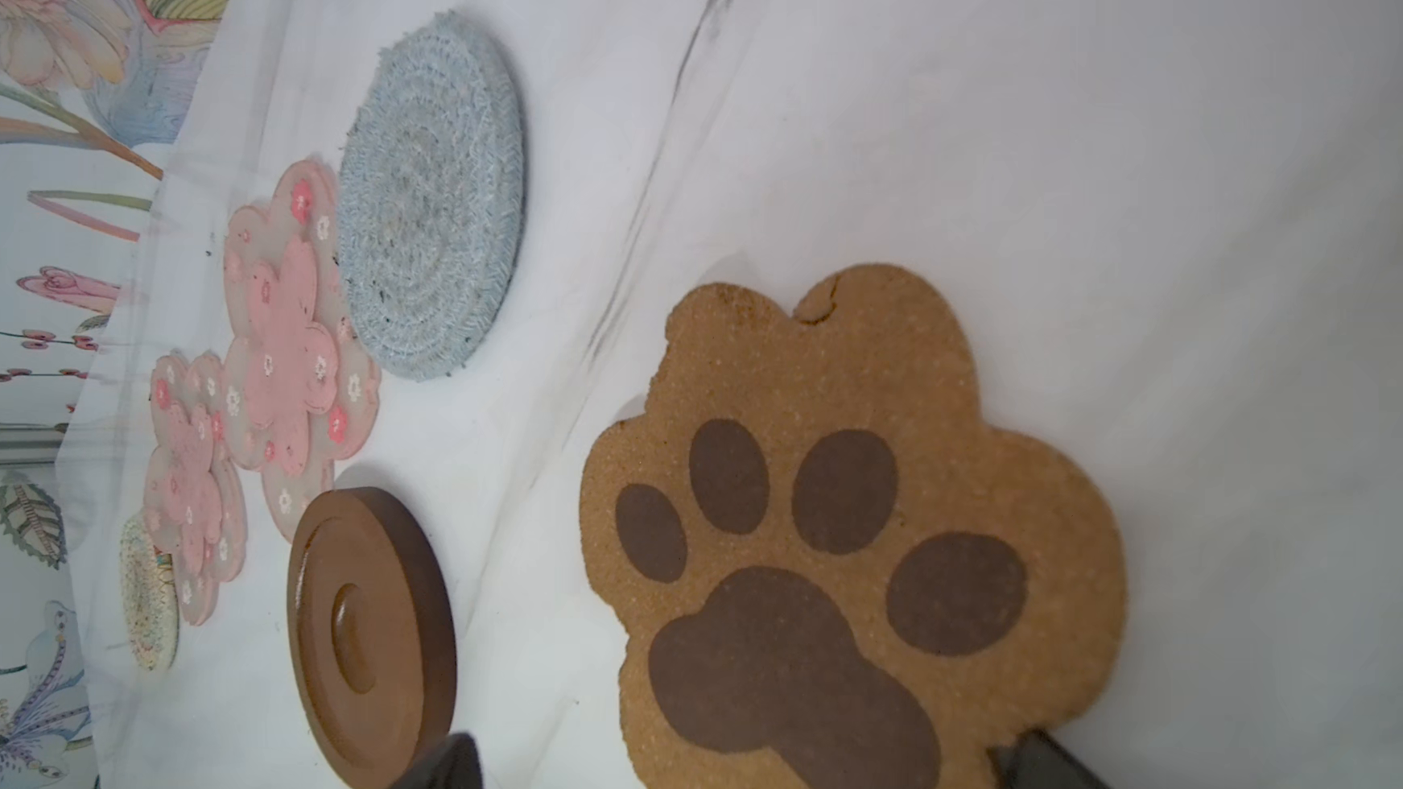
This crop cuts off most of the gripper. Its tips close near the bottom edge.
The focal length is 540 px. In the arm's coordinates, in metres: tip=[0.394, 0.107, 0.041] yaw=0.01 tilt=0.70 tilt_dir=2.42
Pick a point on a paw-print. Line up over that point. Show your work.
Paw-print: at (850, 602)
Where the gripper would land: (791, 710)
Gap right in the image ≈ 0.013 m
Gap up in the image ≈ 0.023 m
Image right, in the arm's axes = (cos(yaw), sin(yaw)) = (cos(0.01), sin(0.01)) = (1.000, 0.010)
Image up, in the arm's axes = (-sin(yaw), cos(yaw)) = (-0.010, 1.000)
Move = gap right · image right + gap up · image up = 0.013 · (1.000, 0.010) + 0.023 · (-0.010, 1.000) = (0.013, 0.023) m
Target = tip + move = (0.394, 0.107) + (0.013, 0.023) = (0.407, 0.130) m
Distance to move = √(0.013² + 0.023²) = 0.026 m
Lined up already (within 0.02 m)? 0.026 ≥ 0.02, so no
